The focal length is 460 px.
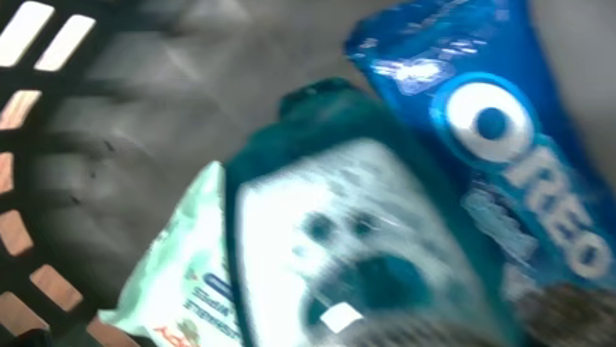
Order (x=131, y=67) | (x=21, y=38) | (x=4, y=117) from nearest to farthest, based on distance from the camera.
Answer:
1. (x=21, y=38)
2. (x=4, y=117)
3. (x=131, y=67)

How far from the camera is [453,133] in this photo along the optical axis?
15.9 cm

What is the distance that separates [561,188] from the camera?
16.4 centimetres

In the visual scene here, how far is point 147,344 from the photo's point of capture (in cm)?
19.3

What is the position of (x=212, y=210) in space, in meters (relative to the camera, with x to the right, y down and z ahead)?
(-0.037, 0.014, 0.172)

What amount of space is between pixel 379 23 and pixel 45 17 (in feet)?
0.356

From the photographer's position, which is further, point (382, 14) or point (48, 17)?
point (382, 14)

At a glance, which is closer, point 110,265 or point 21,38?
point 21,38

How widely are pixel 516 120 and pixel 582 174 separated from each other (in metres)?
0.034

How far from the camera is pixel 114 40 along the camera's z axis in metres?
0.175

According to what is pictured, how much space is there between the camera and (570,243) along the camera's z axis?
0.170 m

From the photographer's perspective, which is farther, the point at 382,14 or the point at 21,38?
the point at 382,14

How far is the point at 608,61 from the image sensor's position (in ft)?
0.575

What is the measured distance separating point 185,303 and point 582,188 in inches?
5.94

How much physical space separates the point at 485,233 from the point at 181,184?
0.401 ft

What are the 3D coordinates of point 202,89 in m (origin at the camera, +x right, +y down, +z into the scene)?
(-0.043, -0.034, 0.185)

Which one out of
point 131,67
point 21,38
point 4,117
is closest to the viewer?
point 21,38

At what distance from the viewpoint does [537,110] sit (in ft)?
0.512

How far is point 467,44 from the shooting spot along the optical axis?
15.4 centimetres

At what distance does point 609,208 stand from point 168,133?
170 mm

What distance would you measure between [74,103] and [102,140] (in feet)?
0.061

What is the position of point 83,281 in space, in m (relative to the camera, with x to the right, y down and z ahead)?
(-0.099, 0.048, 0.193)

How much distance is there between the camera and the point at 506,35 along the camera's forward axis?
0.503 feet
